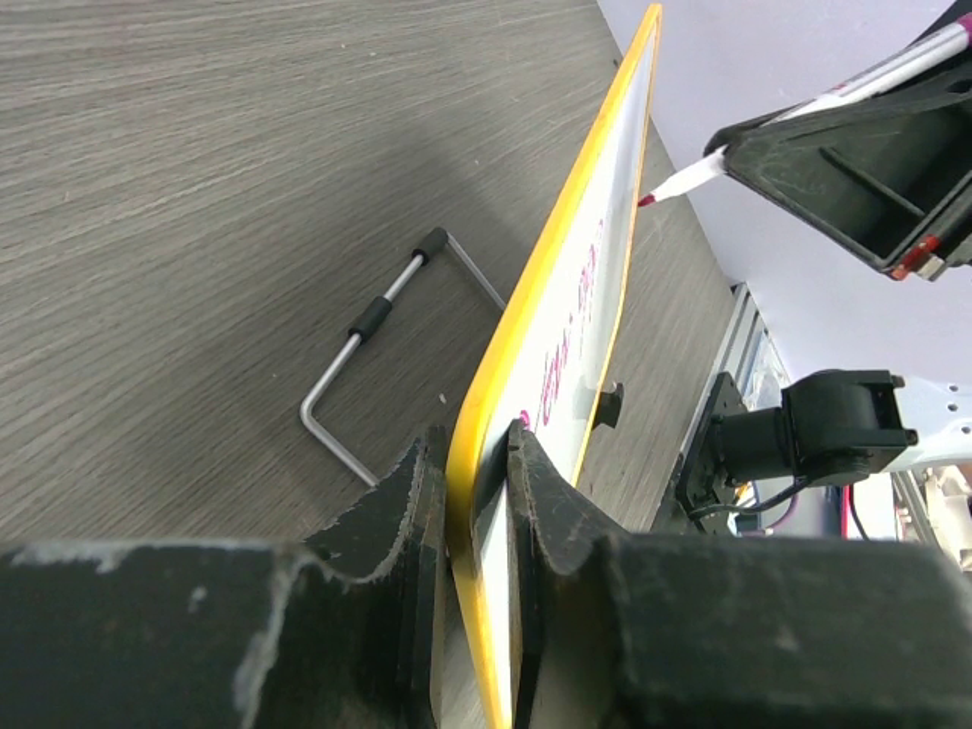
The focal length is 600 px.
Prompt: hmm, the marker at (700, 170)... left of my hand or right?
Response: right

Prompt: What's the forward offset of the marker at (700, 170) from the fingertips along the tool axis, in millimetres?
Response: The marker at (700, 170): 126 millimetres.

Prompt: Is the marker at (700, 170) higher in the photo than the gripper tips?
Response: Yes.

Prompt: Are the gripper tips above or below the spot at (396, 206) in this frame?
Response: In the frame, the gripper tips are below the spot at (396, 206).

